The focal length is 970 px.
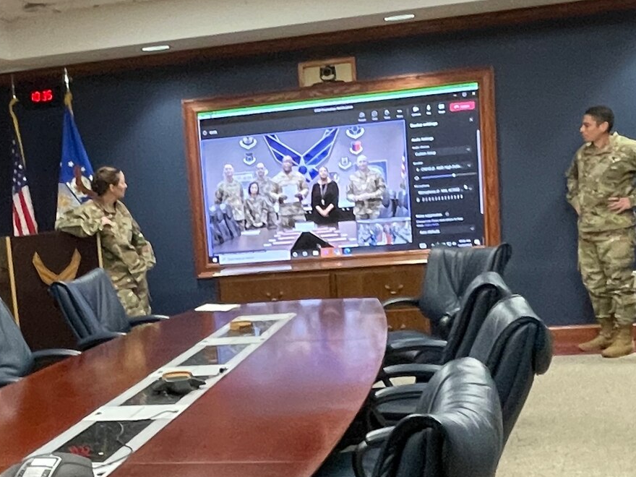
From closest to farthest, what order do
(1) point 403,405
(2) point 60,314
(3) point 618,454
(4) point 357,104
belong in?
(1) point 403,405 < (3) point 618,454 < (2) point 60,314 < (4) point 357,104

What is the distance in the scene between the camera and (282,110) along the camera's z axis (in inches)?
303

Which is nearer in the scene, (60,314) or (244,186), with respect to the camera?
(60,314)

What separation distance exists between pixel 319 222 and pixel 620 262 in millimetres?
2205

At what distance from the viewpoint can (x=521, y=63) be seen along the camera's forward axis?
7480 mm

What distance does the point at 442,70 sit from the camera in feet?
24.7

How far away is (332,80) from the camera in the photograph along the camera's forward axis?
7.62 meters

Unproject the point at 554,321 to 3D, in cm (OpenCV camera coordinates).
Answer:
(176, 64, 756)

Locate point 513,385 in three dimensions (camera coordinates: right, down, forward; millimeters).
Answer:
(508, 390, 2599)

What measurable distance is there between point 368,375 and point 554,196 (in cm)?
458

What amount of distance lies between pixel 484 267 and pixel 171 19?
3.07 metres

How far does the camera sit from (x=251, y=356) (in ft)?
12.3

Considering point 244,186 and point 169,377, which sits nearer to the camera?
point 169,377

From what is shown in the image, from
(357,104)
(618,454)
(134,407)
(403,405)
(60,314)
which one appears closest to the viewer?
(134,407)

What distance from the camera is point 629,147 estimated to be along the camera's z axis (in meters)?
7.02

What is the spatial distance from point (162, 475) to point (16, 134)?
20.5 feet

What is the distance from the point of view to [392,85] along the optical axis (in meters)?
7.56

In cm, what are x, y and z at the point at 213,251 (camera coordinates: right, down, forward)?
(-86, 10, 788)

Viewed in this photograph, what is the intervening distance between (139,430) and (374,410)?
3.95 feet

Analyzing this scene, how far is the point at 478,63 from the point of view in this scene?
752cm

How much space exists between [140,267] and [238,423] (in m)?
4.29

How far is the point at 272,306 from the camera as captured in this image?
5.31 m

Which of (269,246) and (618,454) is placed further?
(269,246)
